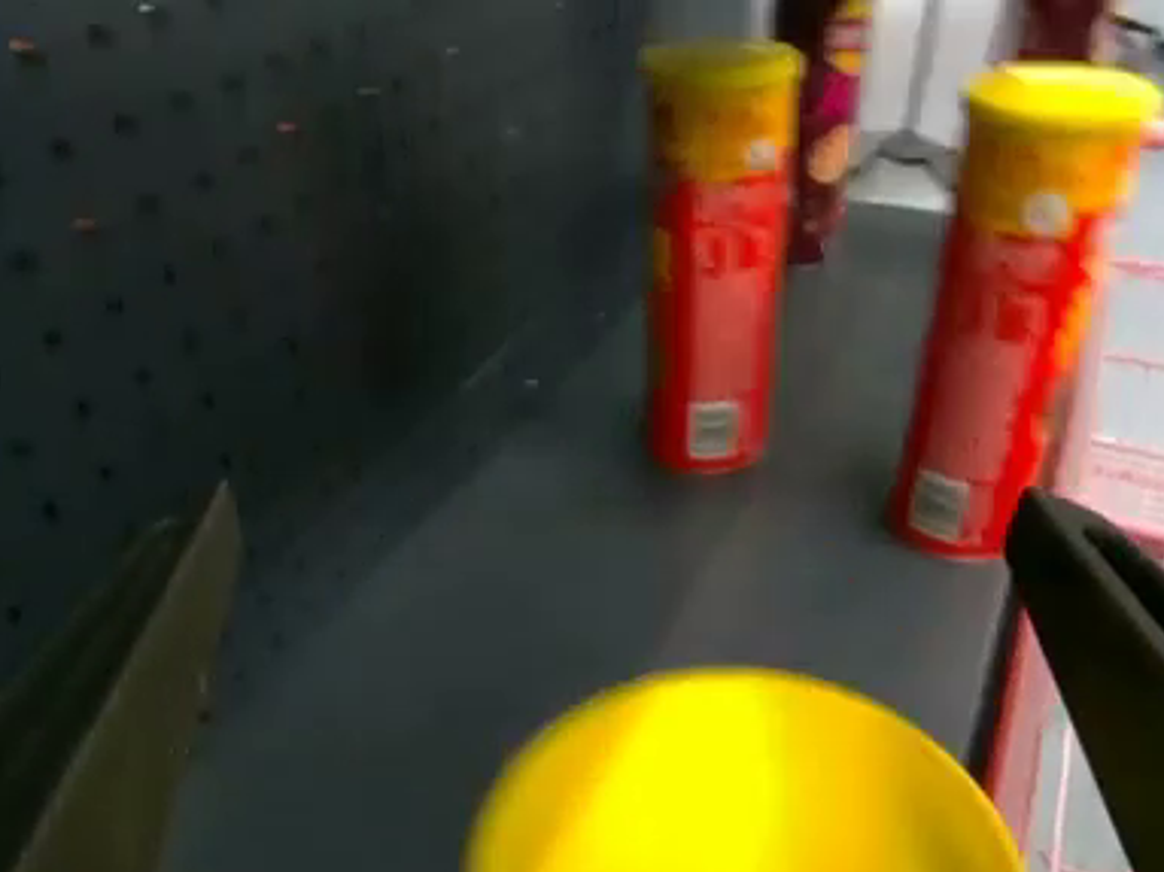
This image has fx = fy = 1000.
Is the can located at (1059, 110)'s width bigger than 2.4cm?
Yes.
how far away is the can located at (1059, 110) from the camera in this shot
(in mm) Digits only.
368
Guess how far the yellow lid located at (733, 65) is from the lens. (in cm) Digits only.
43.6
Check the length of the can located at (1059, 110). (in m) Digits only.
0.218
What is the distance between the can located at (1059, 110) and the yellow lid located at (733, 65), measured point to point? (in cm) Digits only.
13.8
